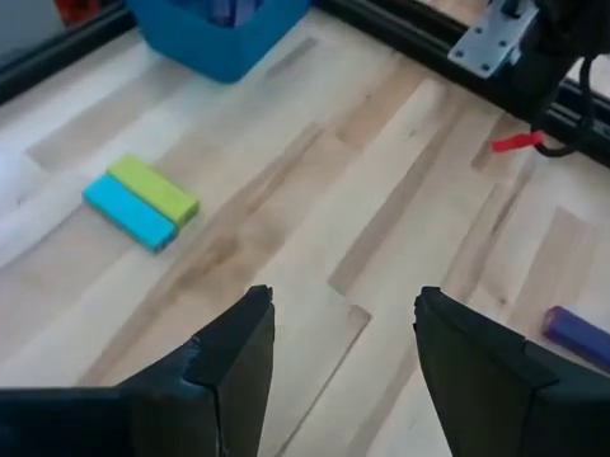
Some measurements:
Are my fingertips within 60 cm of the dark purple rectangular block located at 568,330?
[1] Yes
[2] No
1

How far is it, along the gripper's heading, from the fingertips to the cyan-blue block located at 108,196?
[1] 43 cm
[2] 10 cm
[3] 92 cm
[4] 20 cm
4

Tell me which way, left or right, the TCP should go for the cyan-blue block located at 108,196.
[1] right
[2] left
2

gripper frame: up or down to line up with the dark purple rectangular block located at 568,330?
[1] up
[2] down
2

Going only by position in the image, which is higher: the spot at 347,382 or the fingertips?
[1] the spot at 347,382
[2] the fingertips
2

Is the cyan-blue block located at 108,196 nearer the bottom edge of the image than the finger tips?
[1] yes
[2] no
2

